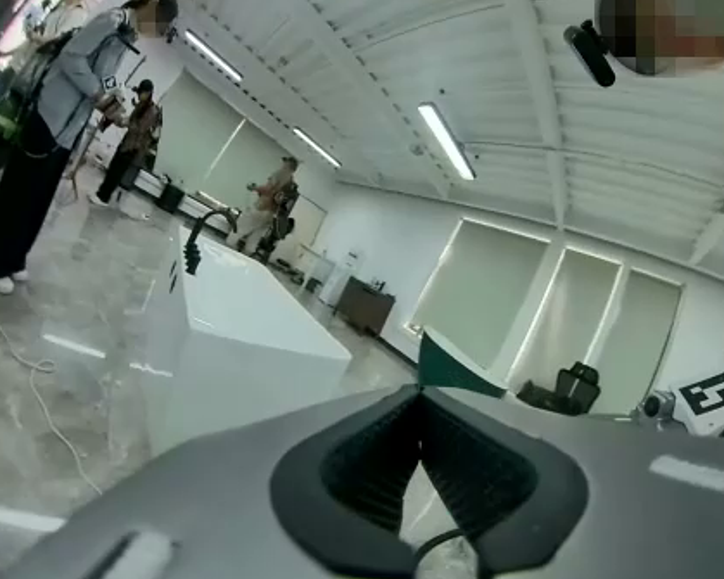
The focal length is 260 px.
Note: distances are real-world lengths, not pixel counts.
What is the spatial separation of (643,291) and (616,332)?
65.9 centimetres

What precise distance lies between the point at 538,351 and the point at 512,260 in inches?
53.92

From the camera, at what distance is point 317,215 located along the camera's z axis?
17.929 feet

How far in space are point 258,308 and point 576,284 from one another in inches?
142.00

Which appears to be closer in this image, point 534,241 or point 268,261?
point 534,241

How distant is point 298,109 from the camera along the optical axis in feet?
13.58

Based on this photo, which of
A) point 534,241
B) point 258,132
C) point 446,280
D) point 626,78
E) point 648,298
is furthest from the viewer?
point 258,132

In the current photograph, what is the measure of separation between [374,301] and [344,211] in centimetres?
227.5

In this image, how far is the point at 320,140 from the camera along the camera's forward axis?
4707mm

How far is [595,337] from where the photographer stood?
2.46 meters

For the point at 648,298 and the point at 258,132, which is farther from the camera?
the point at 258,132

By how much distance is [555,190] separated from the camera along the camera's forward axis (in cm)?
232.9

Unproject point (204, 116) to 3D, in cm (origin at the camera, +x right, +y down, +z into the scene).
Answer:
(-336.6, -336.5, 441.8)

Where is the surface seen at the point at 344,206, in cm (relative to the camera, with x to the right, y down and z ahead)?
(-40.4, -177.2, 546.8)

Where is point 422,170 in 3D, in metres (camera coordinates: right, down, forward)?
(0.860, -1.782, 3.547)

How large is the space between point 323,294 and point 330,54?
147.56 inches

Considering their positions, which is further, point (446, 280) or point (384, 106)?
point (446, 280)

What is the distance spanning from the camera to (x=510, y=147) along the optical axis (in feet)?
7.37

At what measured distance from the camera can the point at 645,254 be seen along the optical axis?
6.843 ft

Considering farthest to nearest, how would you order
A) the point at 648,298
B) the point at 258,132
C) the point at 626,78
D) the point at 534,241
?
the point at 258,132
the point at 534,241
the point at 648,298
the point at 626,78

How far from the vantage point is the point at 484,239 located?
3683 millimetres

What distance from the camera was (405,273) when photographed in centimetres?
428.9

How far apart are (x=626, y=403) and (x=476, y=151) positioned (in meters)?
3.71
